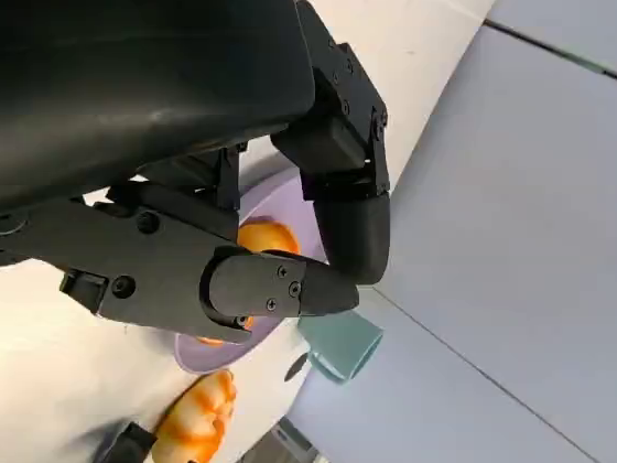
How far from the camera would you say the loose roll at pixel x=193, y=432 is?
=> Roughly 38.3 centimetres from the viewpoint.
what is distance of the spot at x=578, y=300 to the camera
=> 49.6 centimetres, roughly.
How far apart, point to point, are the loose roll at pixel x=193, y=432 and the mug at pixel x=339, y=344?
=> Approximately 20.8 centimetres.
